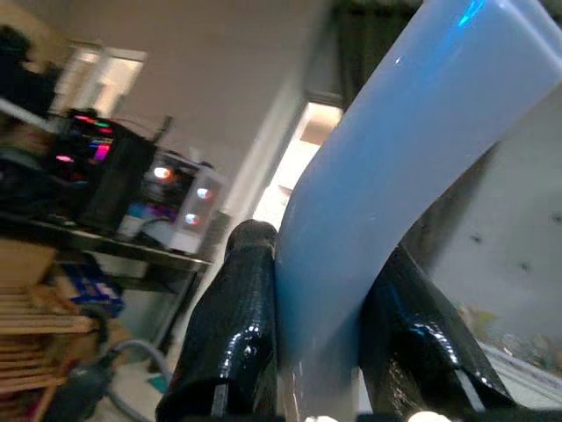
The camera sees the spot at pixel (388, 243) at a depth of 6 centimeters.
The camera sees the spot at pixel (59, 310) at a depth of 96 centimeters.
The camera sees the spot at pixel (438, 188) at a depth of 6 centimeters.
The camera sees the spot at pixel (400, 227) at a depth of 6 centimeters.
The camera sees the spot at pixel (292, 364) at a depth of 7 centimeters.
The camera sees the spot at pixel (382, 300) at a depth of 6 centimeters.
